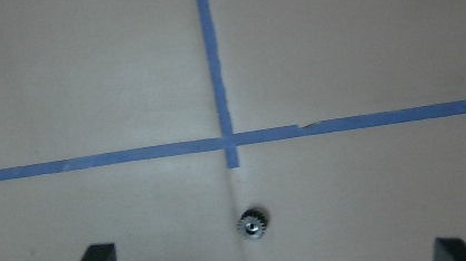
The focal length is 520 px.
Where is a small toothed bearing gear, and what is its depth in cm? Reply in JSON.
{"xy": [251, 224], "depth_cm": 40.7}
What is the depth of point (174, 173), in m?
0.415
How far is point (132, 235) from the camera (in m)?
0.431
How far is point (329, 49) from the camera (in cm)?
37.8
